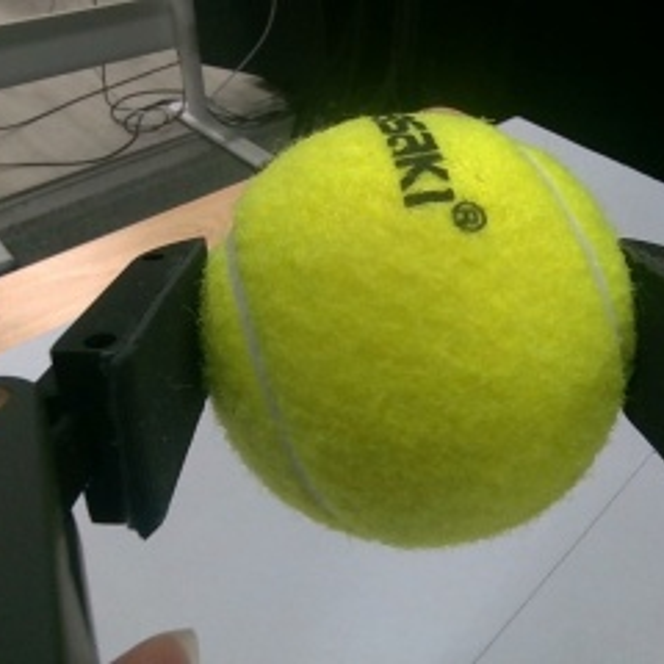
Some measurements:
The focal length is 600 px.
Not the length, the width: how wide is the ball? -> roughly 0.068 meters
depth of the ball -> It's roughly 0.079 meters from the lens.
